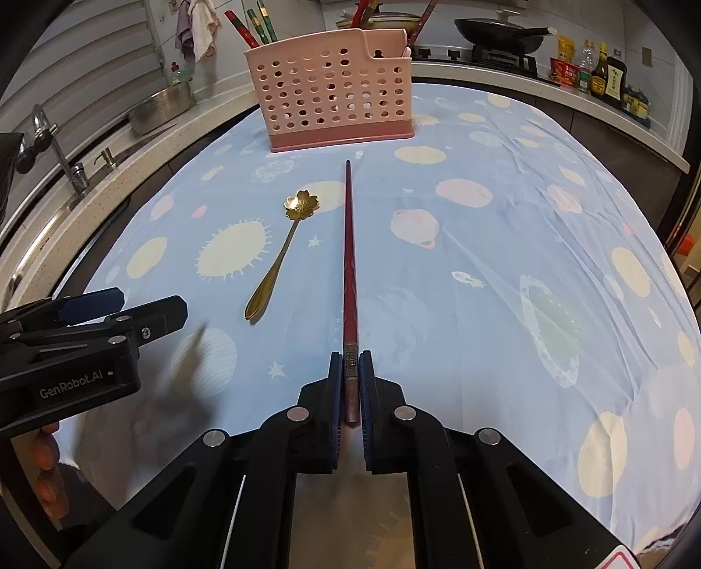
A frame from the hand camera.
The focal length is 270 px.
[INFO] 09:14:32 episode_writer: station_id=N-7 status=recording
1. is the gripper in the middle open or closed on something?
It's closed on a thin dark red stick.
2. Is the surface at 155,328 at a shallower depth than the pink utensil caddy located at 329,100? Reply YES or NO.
YES.
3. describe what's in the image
A black gripper holds a dark red stick over a table with a light blue patterned cloth, with a gold spoon and a pink perforated basket on it and a kitchen counter behind.
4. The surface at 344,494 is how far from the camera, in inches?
3.6 in.
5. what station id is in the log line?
N-7
